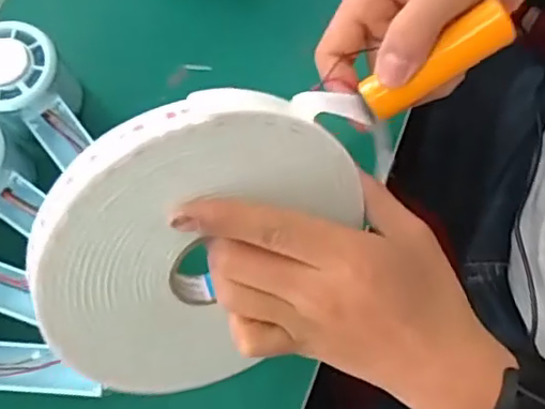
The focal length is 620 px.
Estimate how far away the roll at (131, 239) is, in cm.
28.4
